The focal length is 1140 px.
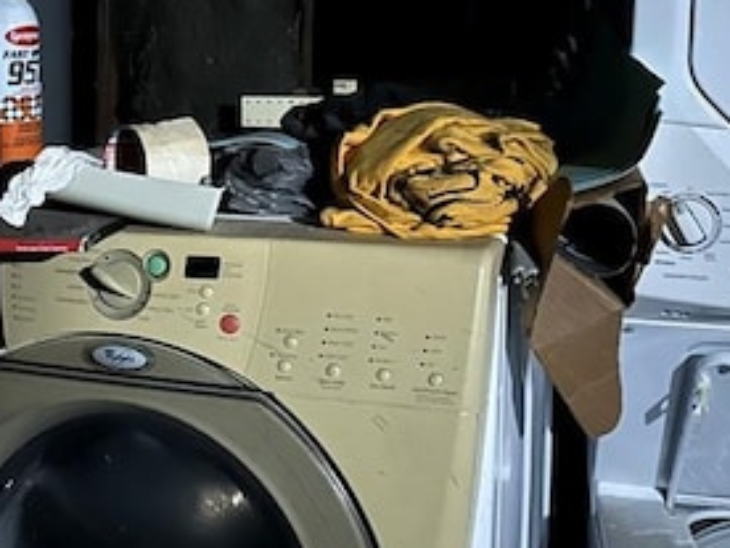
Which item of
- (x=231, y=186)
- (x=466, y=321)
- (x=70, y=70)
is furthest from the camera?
(x=70, y=70)

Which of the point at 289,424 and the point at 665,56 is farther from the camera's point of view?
the point at 665,56

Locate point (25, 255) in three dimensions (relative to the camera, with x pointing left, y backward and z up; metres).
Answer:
(0.38, -1.24, 0.02)

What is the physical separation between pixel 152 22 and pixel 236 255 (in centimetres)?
120

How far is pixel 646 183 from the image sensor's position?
1469mm

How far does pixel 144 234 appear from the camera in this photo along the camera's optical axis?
4.04 feet

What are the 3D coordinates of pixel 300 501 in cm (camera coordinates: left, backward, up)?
(7, -119, -23)

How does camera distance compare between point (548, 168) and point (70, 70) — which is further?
point (70, 70)

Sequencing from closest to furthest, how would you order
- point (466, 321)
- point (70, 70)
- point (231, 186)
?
1. point (466, 321)
2. point (231, 186)
3. point (70, 70)

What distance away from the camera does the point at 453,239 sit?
48.3 inches

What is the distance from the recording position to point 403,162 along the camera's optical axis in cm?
125

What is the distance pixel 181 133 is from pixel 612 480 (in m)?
0.72

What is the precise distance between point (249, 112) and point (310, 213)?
560 millimetres

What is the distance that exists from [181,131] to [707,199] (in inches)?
25.8

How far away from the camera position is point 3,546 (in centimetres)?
135

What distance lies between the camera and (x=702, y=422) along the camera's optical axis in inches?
60.6

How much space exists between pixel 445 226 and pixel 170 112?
121 cm

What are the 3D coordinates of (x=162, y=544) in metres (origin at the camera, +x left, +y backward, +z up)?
(0.23, -1.31, -0.30)

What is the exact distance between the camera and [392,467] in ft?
3.89

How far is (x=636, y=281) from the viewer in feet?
4.80

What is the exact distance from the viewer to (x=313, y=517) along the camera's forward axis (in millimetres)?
1190

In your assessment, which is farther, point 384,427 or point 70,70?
point 70,70

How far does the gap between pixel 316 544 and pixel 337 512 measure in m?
0.04
